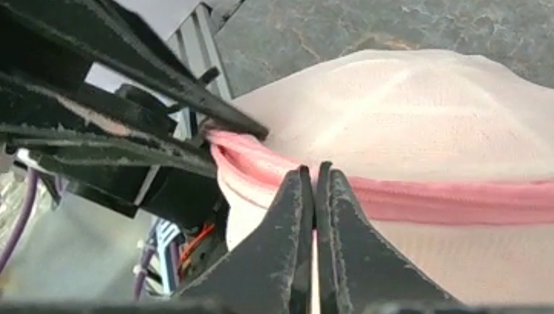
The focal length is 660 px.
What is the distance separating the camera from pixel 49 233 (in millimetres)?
827

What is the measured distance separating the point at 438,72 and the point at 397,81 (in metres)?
0.013

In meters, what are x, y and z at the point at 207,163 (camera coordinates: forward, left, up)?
(0.207, 0.021, -0.001)

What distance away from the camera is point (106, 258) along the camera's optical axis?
2.246 ft

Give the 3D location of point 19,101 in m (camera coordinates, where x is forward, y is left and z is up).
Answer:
(0.189, 0.072, 0.016)

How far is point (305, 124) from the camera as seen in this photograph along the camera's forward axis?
19.7 cm

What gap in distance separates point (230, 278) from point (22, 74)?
0.432 feet

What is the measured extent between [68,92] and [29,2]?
1.11 inches

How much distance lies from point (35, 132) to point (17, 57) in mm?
23

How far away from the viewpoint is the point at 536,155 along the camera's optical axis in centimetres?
16.7

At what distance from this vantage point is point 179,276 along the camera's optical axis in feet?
1.861

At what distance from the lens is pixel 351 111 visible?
0.193m

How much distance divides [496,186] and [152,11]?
68.4 centimetres

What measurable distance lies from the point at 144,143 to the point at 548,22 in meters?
0.287

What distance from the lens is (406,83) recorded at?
7.63 inches

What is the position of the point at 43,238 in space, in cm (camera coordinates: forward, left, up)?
(83.7, 28.3, -9.7)

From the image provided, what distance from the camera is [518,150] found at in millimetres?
169

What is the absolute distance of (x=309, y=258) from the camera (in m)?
0.097

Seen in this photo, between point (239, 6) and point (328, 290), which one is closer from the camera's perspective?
point (328, 290)
